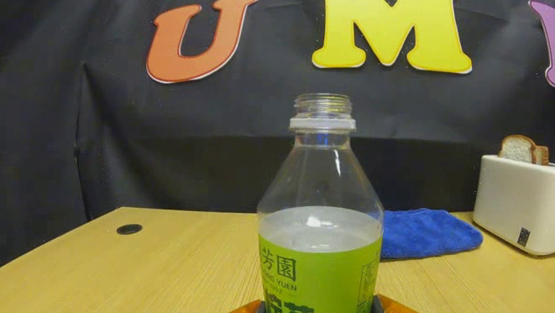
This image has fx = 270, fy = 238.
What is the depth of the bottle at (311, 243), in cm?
11.3
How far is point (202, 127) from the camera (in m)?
0.498
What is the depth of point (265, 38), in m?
0.459
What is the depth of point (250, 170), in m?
0.510
